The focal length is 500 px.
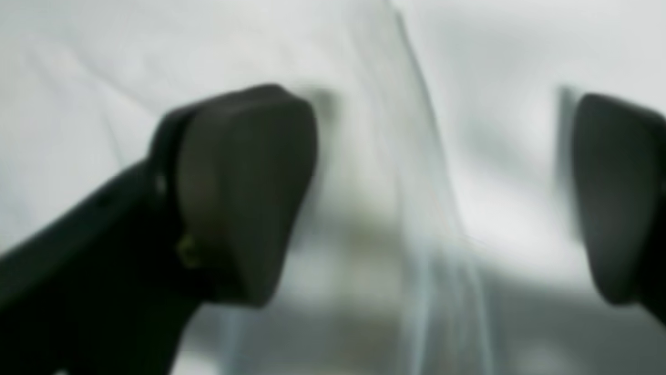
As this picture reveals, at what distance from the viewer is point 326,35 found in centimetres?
15.1

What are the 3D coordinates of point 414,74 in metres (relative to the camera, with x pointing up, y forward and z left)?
(0.034, 0.148, -0.025)

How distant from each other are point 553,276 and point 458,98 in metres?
0.061

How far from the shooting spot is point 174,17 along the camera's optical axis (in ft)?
0.527

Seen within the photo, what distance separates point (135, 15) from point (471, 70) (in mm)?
104

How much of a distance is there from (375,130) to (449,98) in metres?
0.024

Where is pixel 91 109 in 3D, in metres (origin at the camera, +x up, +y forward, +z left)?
(0.024, 0.168, 0.072)

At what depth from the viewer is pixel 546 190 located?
0.143m

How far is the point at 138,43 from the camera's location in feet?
0.533

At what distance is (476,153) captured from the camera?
0.147 m

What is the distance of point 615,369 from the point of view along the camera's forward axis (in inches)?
5.56

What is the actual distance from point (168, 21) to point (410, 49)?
0.074 meters

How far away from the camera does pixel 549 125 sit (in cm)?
14.1

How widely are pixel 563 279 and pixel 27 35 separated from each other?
18.0 cm

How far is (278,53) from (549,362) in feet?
0.411

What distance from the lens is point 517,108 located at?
144 mm

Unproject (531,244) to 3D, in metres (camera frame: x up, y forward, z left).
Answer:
(-0.018, 0.145, -0.060)

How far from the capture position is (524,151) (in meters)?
0.144
